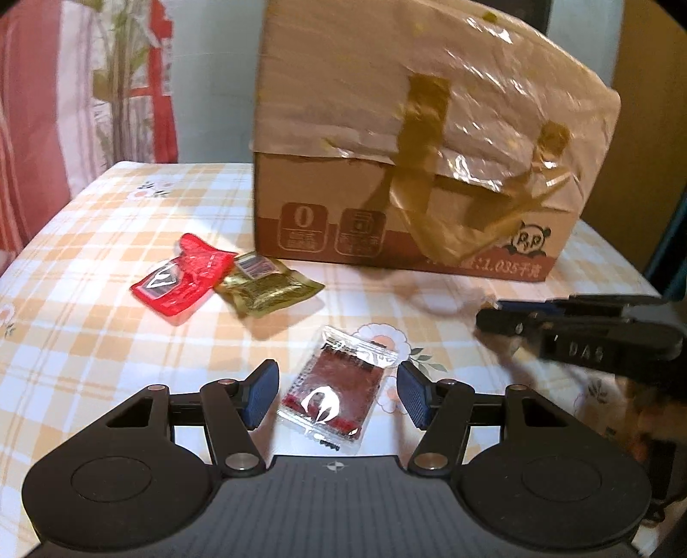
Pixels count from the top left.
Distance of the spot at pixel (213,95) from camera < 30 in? no
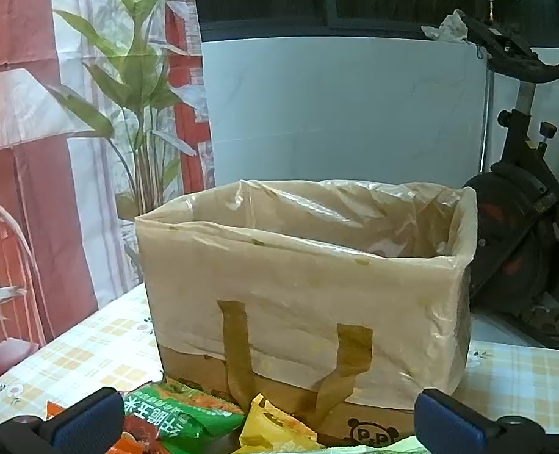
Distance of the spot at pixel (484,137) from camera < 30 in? no
